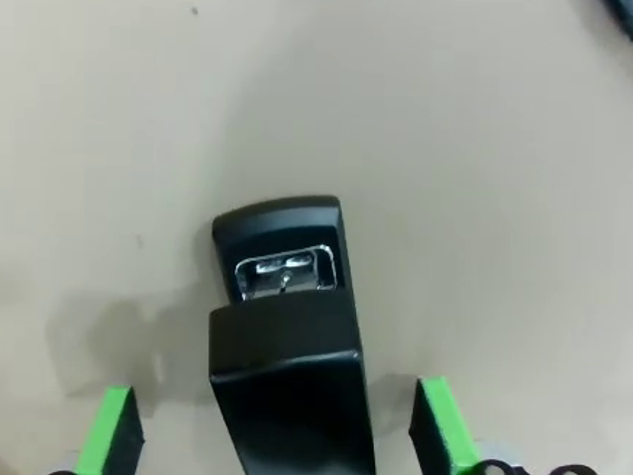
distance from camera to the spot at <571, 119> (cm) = 12.7
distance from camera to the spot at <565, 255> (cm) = 14.2
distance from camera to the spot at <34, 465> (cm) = 16.1
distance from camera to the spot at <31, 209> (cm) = 12.5
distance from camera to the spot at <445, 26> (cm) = 11.6
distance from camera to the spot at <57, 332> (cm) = 14.0
